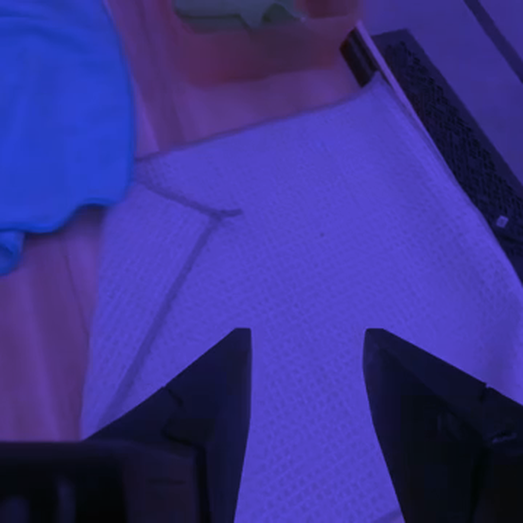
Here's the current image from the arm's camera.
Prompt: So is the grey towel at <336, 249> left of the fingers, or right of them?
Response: right

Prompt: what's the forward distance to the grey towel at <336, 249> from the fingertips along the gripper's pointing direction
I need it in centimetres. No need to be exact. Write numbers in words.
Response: thirty centimetres

